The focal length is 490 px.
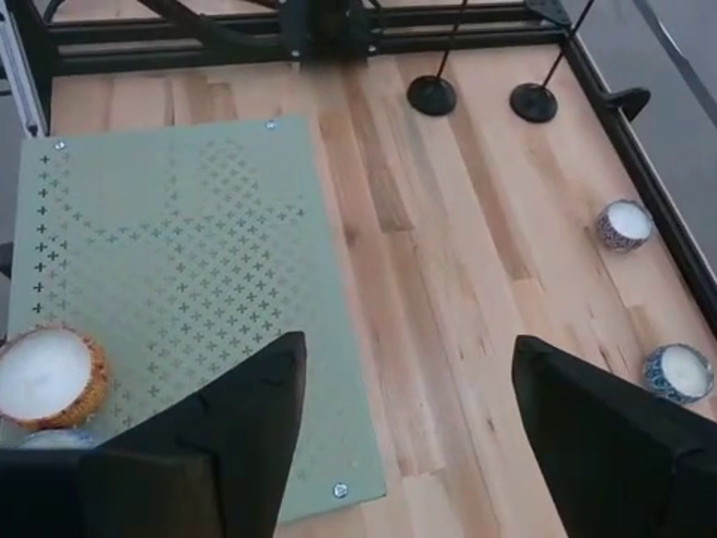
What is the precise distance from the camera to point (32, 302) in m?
0.339

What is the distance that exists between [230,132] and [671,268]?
0.541m

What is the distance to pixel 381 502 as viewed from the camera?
44.6cm

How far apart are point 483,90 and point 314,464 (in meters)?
0.575

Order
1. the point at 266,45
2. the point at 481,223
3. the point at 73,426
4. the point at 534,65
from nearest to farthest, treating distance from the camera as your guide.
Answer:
1. the point at 73,426
2. the point at 481,223
3. the point at 266,45
4. the point at 534,65

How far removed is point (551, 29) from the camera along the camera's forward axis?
740 millimetres

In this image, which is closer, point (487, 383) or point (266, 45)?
point (487, 383)

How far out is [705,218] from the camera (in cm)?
175.5

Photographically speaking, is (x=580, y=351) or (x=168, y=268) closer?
(x=168, y=268)

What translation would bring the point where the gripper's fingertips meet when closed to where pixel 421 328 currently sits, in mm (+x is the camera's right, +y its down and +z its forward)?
(57, 45, 416)

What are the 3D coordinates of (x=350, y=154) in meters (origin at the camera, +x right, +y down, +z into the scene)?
(-0.010, -0.145, 0.616)

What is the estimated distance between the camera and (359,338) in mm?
513

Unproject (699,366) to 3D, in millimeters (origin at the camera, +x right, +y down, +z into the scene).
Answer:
(361, 104, 505)

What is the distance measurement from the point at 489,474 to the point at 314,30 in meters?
0.586

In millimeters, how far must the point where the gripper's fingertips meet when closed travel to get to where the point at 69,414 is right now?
262

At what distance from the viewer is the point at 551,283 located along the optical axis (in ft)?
1.859

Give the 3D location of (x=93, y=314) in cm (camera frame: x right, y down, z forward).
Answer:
(-18.6, 3.2, 34.1)

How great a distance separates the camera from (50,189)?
37.9 cm

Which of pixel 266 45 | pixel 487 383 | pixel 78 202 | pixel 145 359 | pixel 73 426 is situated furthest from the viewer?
pixel 266 45

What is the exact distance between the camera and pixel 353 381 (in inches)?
13.34

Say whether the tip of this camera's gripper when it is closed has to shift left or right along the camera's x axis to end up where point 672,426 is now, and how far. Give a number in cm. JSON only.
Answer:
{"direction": "right", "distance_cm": 3.1}

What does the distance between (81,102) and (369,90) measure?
368mm

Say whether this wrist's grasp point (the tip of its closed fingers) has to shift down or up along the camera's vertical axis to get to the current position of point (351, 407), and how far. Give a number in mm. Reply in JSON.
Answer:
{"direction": "down", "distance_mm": 76}

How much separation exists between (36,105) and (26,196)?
25.5 cm

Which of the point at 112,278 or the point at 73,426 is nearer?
the point at 73,426

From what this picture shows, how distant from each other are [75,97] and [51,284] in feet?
1.213

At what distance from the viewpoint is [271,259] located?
1.224ft
